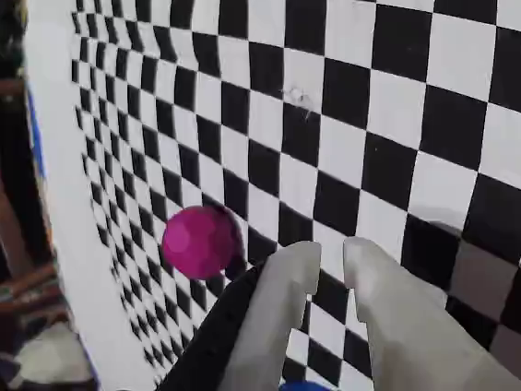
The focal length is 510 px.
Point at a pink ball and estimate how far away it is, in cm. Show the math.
Location: (199, 243)
Edge pixels: (183, 273), (214, 209)
Size in the image = √((214 − 183)² + (273 − 209)²) = 71 px
Actual size ≈ 3.2 cm
Depth = focal length × actual size ÷ size in the image = 510 × 3.2 ÷ 71 = 23.0 cm
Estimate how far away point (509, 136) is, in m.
0.12
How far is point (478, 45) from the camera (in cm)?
12.1
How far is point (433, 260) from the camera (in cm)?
14.9
